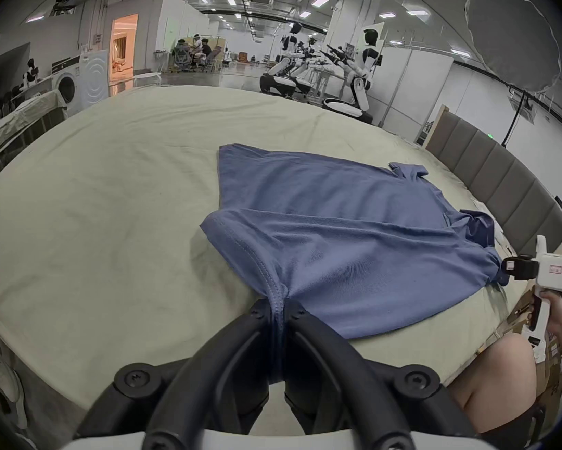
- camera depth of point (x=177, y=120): 390 mm.
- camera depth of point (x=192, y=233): 190 mm.
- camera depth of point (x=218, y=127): 392 mm.
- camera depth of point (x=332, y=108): 2243 mm.
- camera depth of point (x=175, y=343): 117 mm.
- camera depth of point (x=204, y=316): 139 mm.
